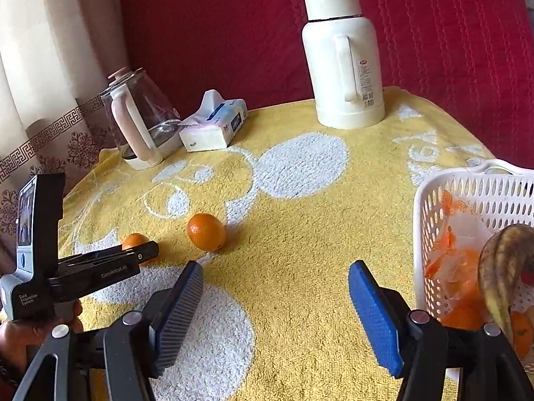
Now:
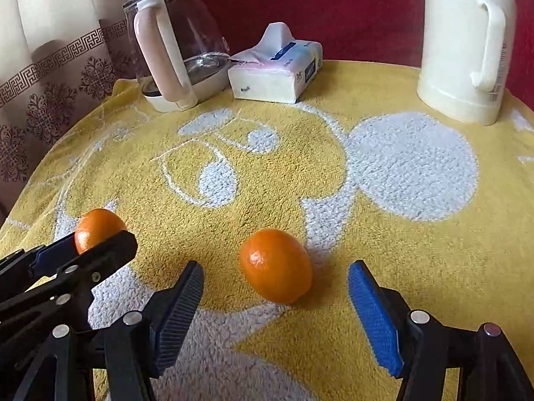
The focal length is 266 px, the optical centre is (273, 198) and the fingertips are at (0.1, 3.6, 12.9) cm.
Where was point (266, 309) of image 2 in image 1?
[204, 257]
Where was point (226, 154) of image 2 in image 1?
[182, 187]
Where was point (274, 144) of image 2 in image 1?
[210, 175]
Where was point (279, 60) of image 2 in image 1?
[211, 120]
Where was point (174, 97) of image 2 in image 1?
[145, 157]
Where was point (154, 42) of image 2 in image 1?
[126, 120]
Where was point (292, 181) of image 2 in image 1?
[220, 194]
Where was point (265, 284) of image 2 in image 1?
[201, 242]
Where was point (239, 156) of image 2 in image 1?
[190, 186]
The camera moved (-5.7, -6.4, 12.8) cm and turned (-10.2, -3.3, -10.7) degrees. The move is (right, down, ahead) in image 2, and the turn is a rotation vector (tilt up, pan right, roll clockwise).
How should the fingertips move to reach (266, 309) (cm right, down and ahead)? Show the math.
In image 1: (204, 257)
Lens distortion: small
With the camera's turn undone = (204, 257) rotated by (10.2, 3.3, 10.7) degrees = (216, 197)
Disparity in y = 197 - 309 = -112 px
Pixels from centre = 197 - 198 = -1 px
Depth = (focal length * move down - pixels from centre * move ahead) / disparity = (266 * (-6.4) - (-1) * 12.8) / (-112) = (-1702.4 - (-12.8)) / (-112) = -1689.6 / (-112) = 15.1 cm
Right of the camera ~ -0.4 cm
Down from the camera ~ 6.7 cm
Offset = (right, down, depth) - fingertips = (-0.4, 6.7, 15.1) - (0.1, 3.6, 12.9) = (-0.5, 3.1, 2.2) cm
Would closing now pinch that exact spot? no
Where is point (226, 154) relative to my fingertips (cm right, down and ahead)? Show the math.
In image 1: (182, 187)
Lens distortion: small
With the camera's turn undone = (182, 187) rotated by (10.2, 3.3, 10.7) degrees = (204, 124)
Disparity in y = 124 - 154 = -30 px
Pixels from centre = 124 - 198 = -74 px
Depth = (focal length * move down - pixels from centre * move ahead) / disparity = (266 * (-6.4) - (-74) * 12.8) / (-30) = (-1702.4 - (-947.2)) / (-30) = -755.2 / (-30) = 25.2 cm
Right of the camera = (x - centre x) * depth / focal length = (226 - 273) * 25.2 / 266 = -4.5 cm
Down from the camera = (y - centre y) * depth / focal length = (154 - 198) * 25.2 / 266 = -4.2 cm
Offset = (right, down, depth) - fingertips = (-4.5, -4.2, 25.2) - (0.1, 3.6, 12.9) = (-4.6, -7.8, 12.3) cm
Would closing now pinch that exact spot? no
